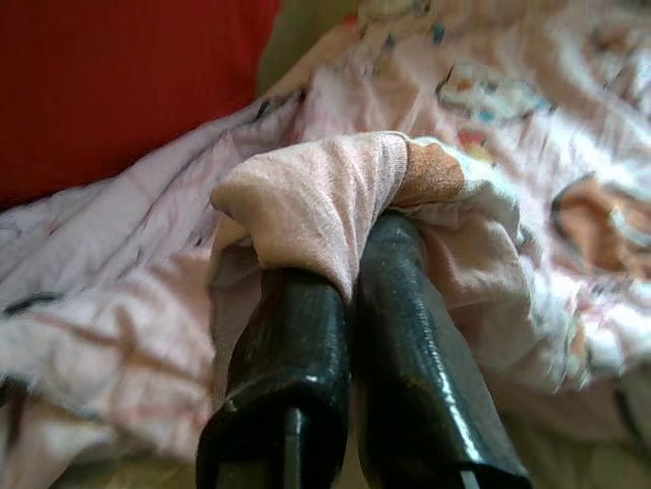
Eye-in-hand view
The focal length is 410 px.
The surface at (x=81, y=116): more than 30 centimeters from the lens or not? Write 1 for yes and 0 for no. 1
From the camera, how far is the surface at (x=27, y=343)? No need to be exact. 30 centimeters
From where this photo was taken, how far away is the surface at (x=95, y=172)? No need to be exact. 48 centimeters
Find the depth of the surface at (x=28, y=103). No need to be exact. 36 centimeters
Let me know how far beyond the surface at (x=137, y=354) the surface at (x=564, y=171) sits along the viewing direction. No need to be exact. 23 centimeters
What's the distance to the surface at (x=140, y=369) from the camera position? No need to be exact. 32 centimeters
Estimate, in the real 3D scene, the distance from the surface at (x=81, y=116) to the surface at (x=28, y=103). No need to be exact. 6 centimeters
